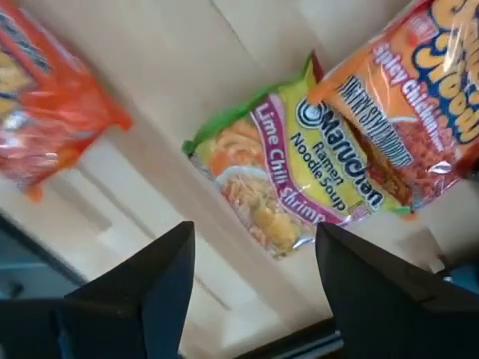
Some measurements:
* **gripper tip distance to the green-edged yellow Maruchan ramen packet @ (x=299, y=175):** 13cm
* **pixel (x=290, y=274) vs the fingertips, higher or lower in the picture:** lower
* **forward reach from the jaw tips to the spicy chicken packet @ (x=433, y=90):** 10cm
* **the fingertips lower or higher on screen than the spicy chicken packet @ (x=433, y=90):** lower
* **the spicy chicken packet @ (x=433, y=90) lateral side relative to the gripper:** right
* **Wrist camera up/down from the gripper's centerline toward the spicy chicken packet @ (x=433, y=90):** up
